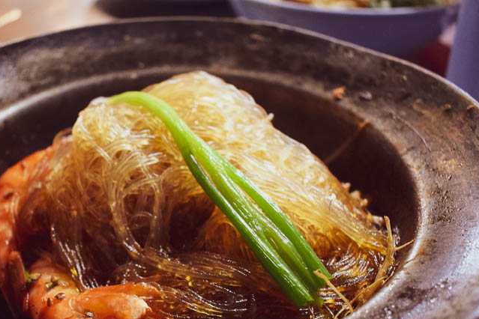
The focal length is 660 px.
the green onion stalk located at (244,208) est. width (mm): 13
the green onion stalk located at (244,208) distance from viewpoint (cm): 20
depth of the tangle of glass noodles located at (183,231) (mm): 226
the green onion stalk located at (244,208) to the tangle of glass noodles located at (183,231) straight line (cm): 4
